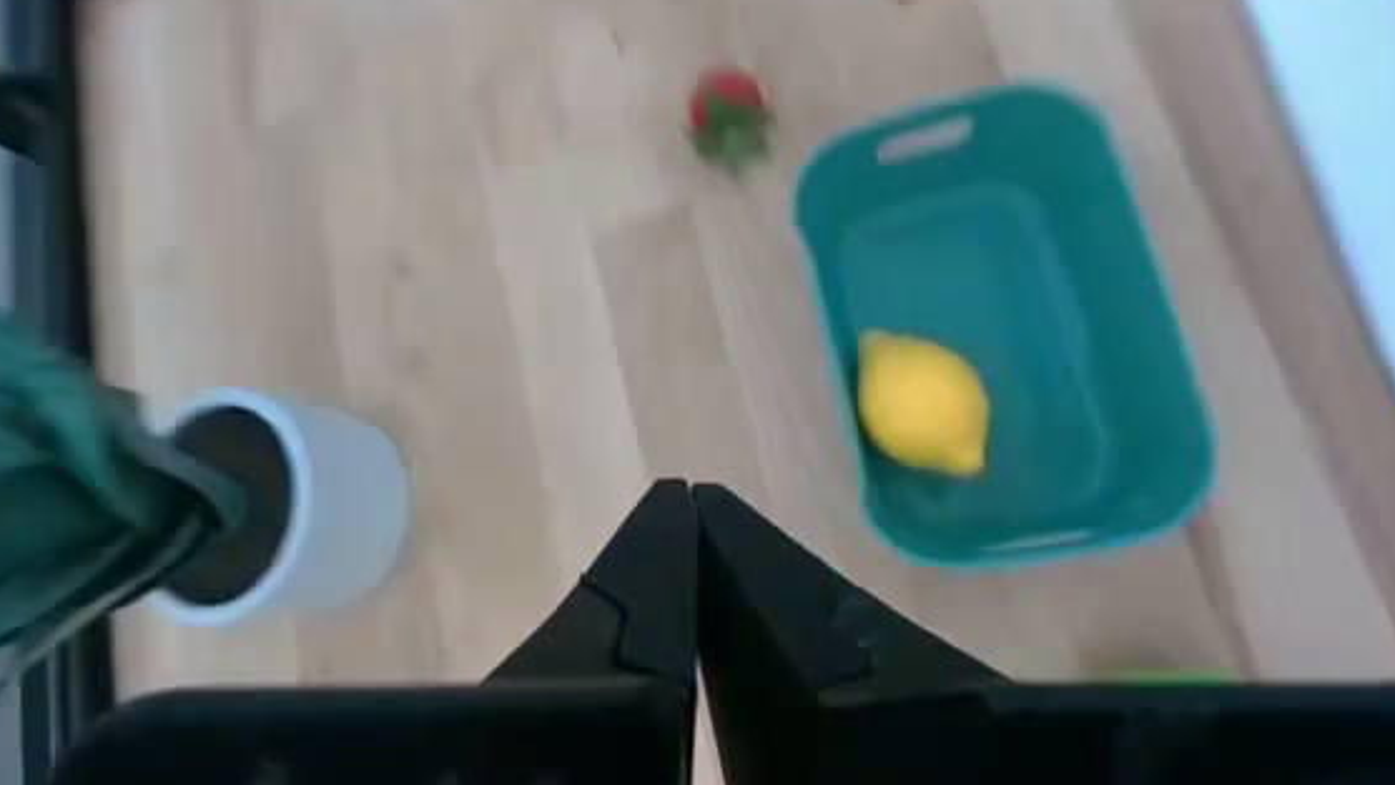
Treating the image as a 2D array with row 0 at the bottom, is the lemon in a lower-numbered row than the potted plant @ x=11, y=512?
no
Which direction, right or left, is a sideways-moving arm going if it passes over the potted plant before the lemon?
right
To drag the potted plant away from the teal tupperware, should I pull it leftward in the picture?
yes
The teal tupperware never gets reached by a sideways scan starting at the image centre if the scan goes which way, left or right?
left
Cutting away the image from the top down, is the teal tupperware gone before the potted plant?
yes
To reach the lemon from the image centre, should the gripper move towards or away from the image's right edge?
towards
